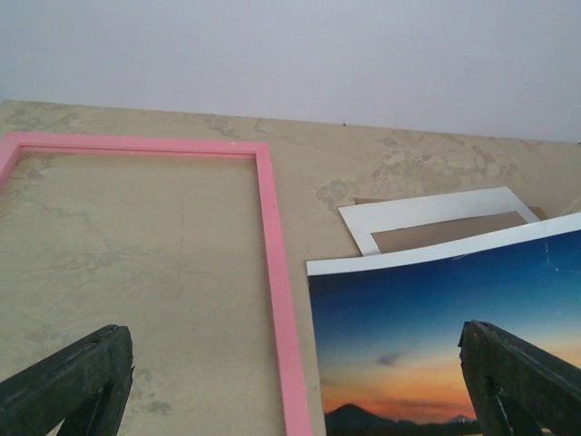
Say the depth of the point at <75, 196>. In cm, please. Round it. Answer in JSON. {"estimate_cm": 42}
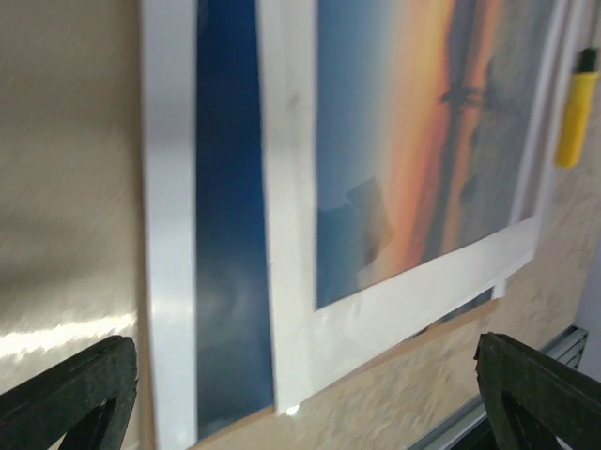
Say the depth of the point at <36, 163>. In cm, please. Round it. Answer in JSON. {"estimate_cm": 10}
